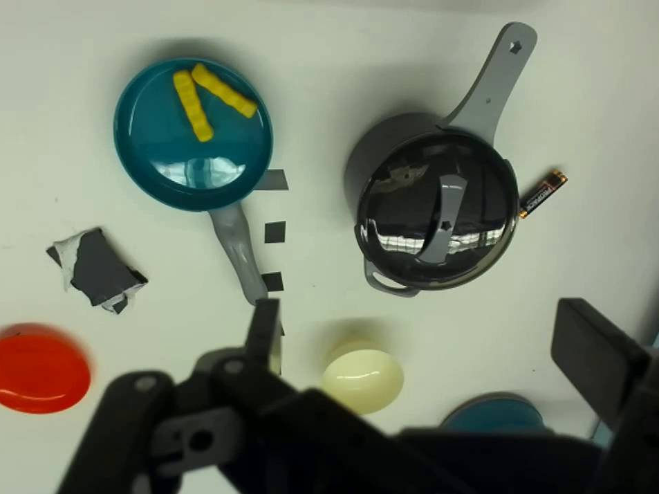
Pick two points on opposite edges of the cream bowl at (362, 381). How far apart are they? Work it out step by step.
Actual span: about 7.6 cm
Edges: (335, 358), (395, 399)
Apparent span = sqrt((395 - 335)^2 + (399 - 358)^2) = 73 px
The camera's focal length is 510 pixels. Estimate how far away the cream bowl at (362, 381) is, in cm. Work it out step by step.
Distance from the camera = focal length * actual span / apparent span = 510 * 7.6 / 73 = 53.1 cm
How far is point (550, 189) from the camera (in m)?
0.434
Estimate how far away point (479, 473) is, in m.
0.086
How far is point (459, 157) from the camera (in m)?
0.337
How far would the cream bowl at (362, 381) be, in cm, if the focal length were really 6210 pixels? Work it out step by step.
Distance from the camera = focal length * actual span / apparent span = 6210 * 7.6 / 73 = 646.5 cm
